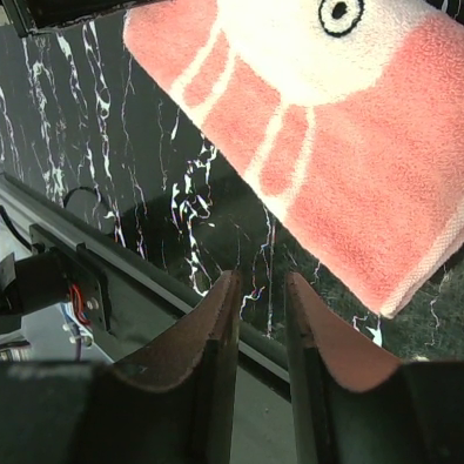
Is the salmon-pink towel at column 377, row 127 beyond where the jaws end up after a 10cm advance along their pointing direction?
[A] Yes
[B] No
[B]
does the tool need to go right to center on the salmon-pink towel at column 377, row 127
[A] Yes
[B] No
[A]
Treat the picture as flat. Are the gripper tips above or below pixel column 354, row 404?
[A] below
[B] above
[B]
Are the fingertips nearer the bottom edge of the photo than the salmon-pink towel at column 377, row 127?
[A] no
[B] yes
[B]
